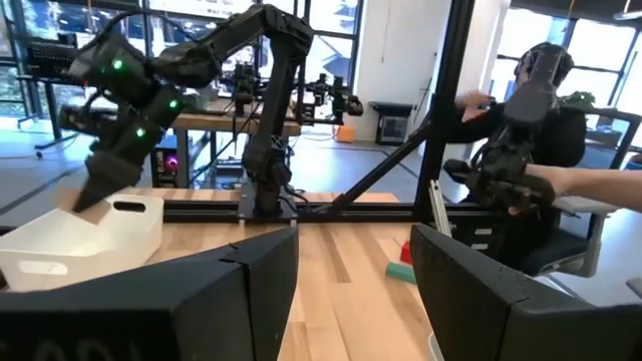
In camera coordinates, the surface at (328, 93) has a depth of 220.2 cm.
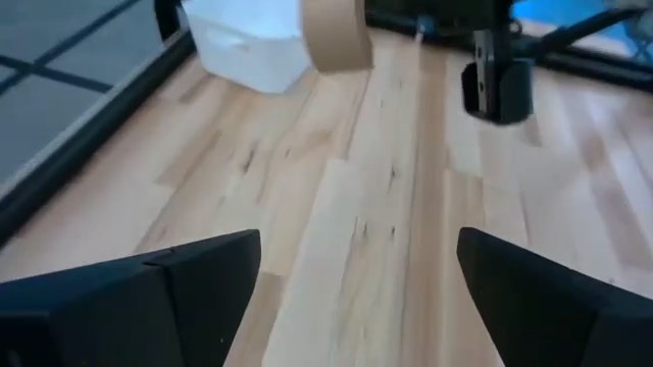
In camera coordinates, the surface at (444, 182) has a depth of 37.2 cm.
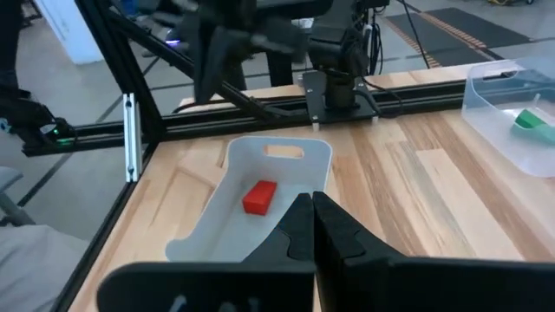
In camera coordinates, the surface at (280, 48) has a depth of 28.1 cm.
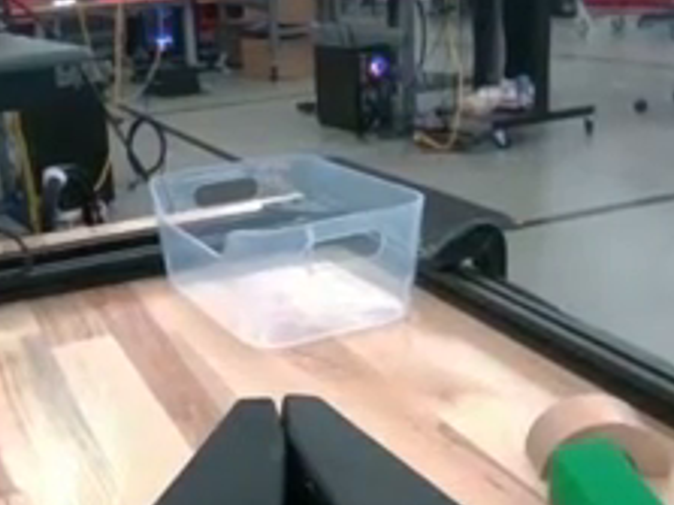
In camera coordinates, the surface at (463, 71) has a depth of 526.1 cm.
